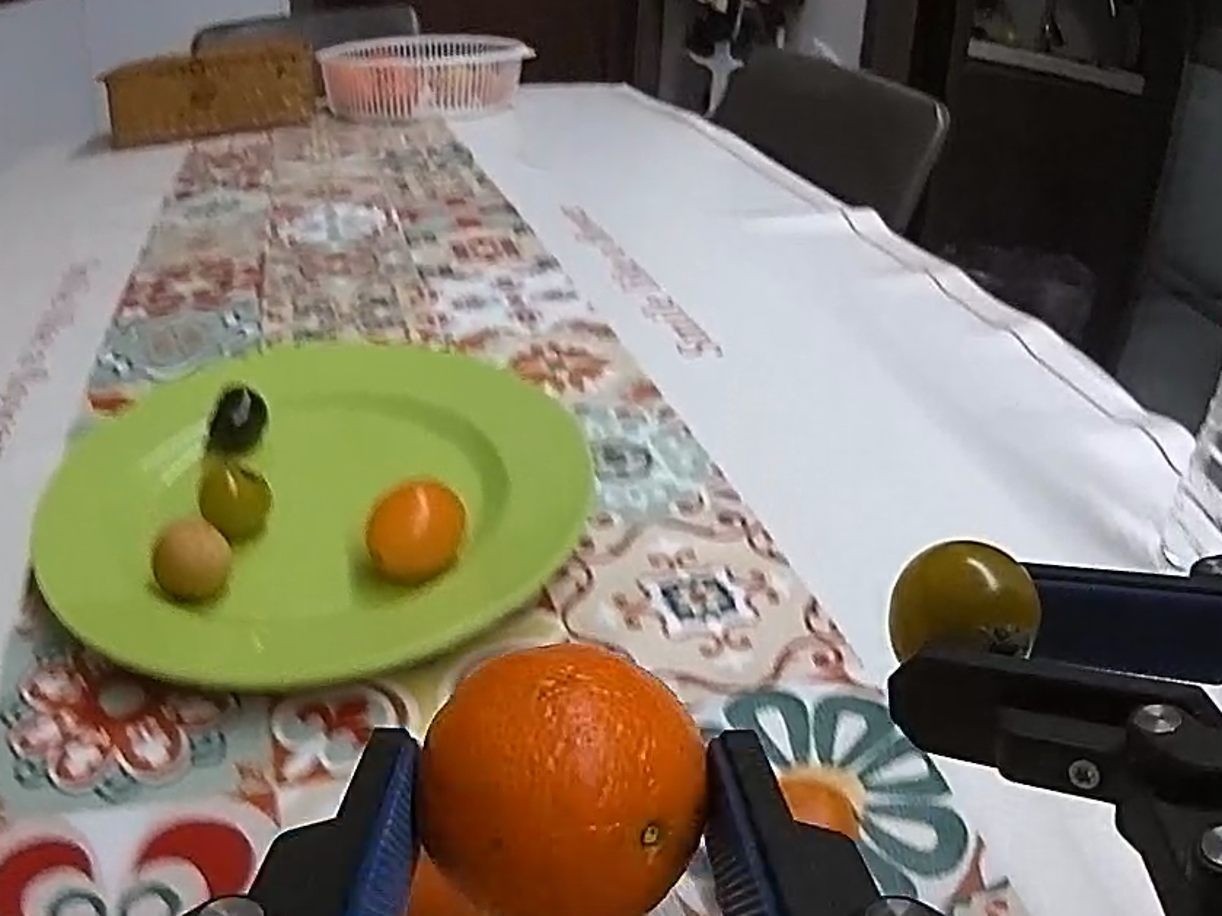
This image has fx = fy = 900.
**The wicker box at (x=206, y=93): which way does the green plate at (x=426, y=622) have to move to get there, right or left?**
Left

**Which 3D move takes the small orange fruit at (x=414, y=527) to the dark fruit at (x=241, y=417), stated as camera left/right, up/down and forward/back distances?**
8.8 cm left, 4.7 cm up and 6.6 cm forward

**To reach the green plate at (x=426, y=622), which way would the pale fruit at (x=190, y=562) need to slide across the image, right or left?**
Right

